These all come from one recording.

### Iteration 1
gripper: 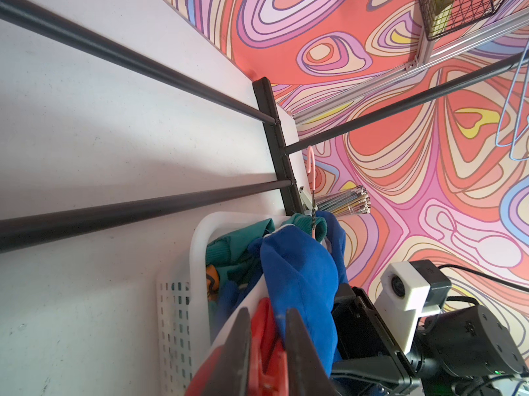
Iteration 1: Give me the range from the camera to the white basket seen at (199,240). 0.171 m
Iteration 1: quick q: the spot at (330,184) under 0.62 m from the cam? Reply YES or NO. NO

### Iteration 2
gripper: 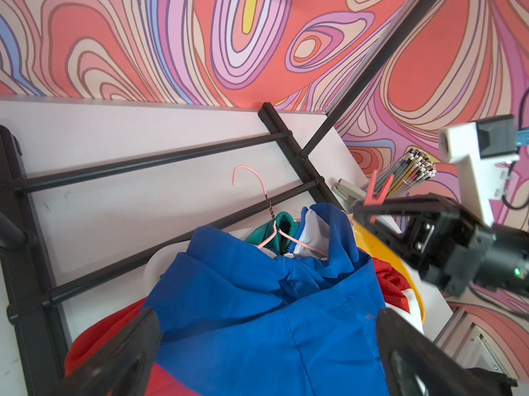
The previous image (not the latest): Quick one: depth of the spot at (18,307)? 0.151 m
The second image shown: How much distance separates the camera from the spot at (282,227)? 0.331 m

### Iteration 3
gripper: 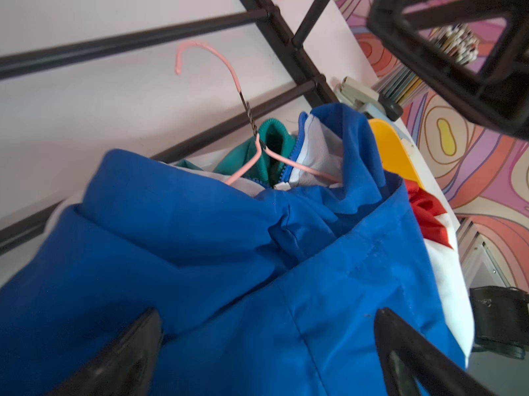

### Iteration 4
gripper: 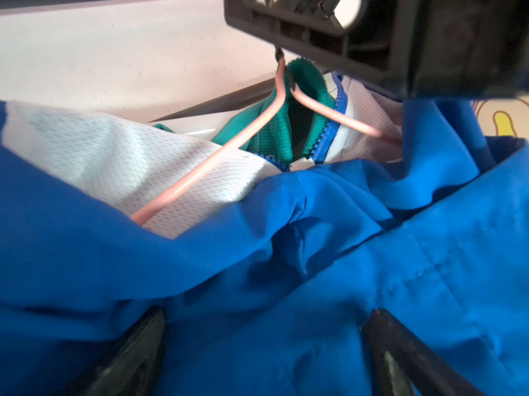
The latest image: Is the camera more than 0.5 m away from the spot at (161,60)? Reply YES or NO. NO

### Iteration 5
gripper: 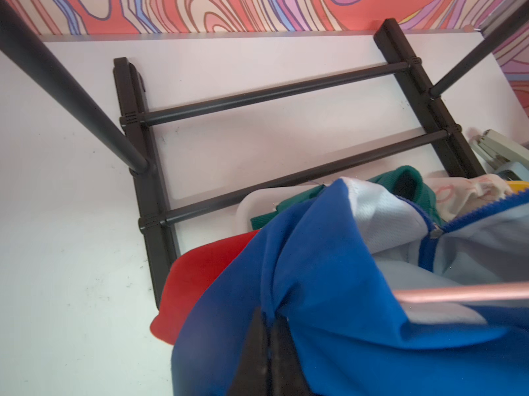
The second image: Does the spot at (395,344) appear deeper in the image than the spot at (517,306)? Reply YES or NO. NO
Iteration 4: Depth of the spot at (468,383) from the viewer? 0.059 m
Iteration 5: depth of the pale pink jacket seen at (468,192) 0.270 m
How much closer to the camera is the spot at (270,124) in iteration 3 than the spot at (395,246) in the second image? 0.037 m
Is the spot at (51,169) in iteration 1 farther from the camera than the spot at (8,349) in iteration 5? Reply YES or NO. NO
